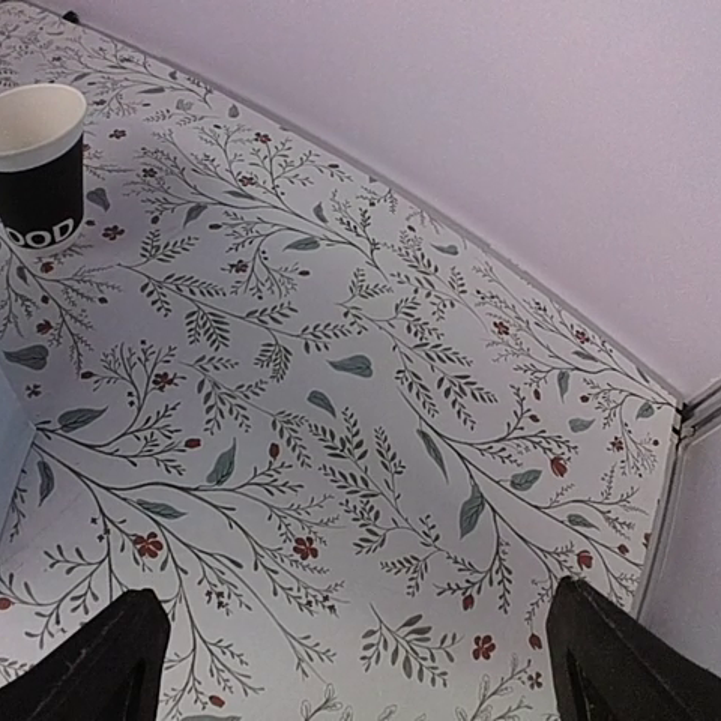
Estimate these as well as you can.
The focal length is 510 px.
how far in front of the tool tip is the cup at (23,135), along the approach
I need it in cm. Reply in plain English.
Along the gripper's pointing direction, the cup at (23,135) lies ahead of the fingertips by 27.6 cm.
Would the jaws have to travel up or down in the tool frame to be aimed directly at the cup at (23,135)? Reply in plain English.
To aim directly at the cup at (23,135), the end effector must shift, in its own frame, up.
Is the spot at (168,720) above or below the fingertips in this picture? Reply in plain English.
The spot at (168,720) appears below the fingertips in the picture.
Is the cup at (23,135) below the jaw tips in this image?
No.
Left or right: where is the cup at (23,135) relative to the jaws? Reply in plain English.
In the photo, the cup at (23,135) is found to the left of the gripper.
